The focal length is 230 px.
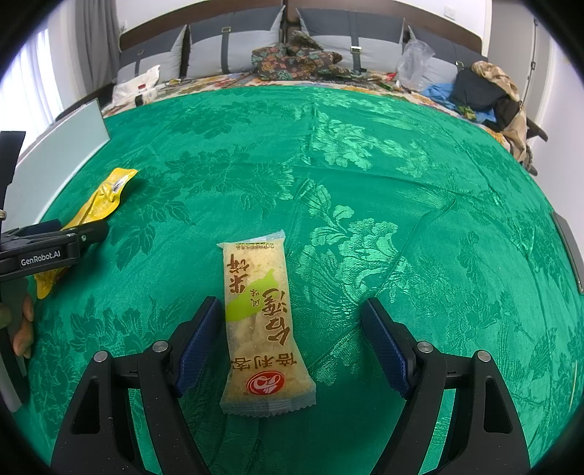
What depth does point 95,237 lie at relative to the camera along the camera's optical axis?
13.8cm

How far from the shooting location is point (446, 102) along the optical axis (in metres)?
0.715

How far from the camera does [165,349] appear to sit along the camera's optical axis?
0.068 meters

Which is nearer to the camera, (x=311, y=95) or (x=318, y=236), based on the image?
(x=318, y=236)

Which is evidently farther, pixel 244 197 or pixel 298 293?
pixel 244 197

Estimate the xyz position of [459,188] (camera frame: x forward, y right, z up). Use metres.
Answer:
(0.192, 0.190, 0.059)

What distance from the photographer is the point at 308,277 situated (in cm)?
13.3

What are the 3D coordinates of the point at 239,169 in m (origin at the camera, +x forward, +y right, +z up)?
(0.204, -0.046, 0.069)

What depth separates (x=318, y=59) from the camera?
2.211 ft

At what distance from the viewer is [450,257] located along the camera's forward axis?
13.8 cm

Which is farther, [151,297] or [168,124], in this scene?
[168,124]

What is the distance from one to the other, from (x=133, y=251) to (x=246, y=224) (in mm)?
94

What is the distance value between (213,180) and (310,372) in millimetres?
174

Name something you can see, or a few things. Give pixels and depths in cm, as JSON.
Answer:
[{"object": "green patterned cloth", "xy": [365, 182], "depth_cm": 18.9}, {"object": "yellow packet", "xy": [98, 204], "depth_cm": 16.7}, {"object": "pale rice-cracker packet", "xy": [261, 322], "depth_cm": 10.2}]

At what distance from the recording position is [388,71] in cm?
81.1

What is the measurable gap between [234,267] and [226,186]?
94 millimetres

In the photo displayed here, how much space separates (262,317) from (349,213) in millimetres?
103

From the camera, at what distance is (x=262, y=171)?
0.200 metres
